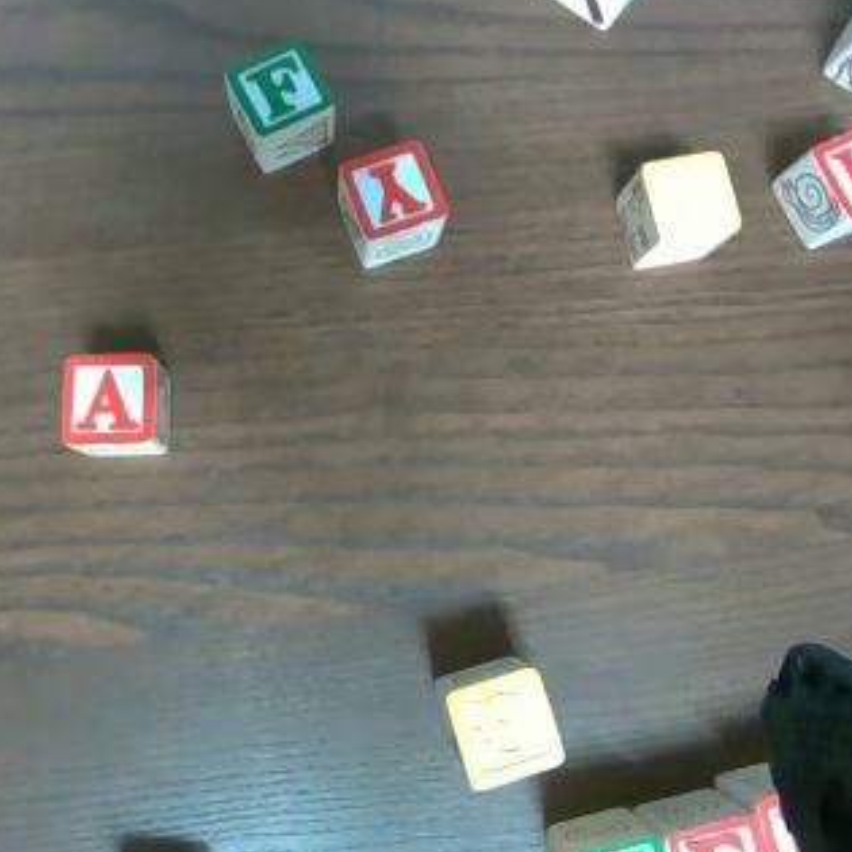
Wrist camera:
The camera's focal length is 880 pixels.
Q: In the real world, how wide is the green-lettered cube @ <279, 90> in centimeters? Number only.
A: 3.4
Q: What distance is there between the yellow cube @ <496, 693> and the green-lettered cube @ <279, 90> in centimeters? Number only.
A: 21.5
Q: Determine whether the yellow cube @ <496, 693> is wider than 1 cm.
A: Yes.
